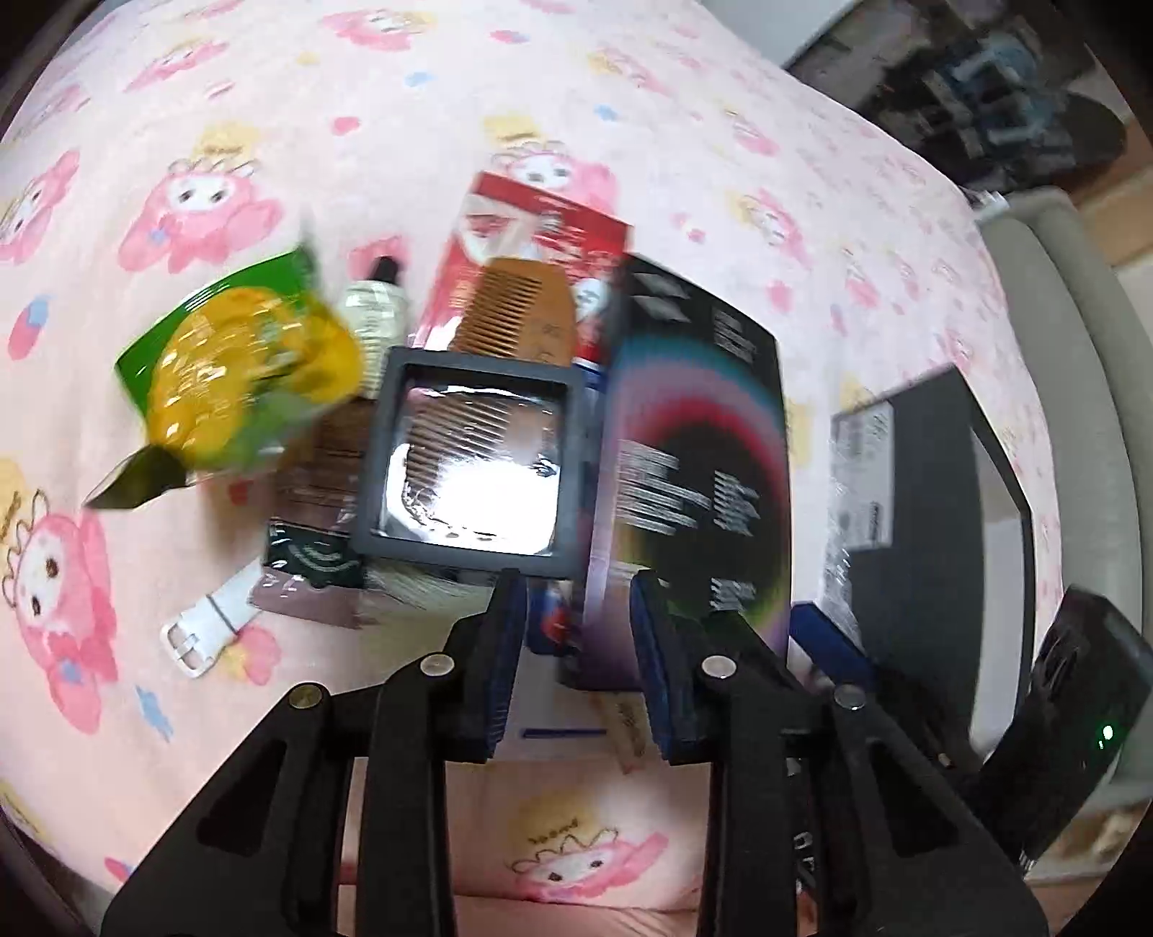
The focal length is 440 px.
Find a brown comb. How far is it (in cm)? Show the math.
Location: (527, 303)
Edges: (468, 303), (576, 316)
Apparent size = √((576 - 468)² + (316 - 303)²) = 109 px
True size ≈ 4.1 cm
Depth = focal length · true size / apparent size = 440 · 4.1 / 109 = 16.6 cm
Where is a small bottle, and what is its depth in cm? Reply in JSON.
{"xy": [375, 311], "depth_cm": 14.6}
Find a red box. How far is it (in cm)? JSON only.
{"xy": [534, 224], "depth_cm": 19.1}
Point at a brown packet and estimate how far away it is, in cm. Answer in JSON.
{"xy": [318, 520], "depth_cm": 12.6}
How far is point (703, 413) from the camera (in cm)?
16.7
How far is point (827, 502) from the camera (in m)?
0.240
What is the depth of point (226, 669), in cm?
10.3
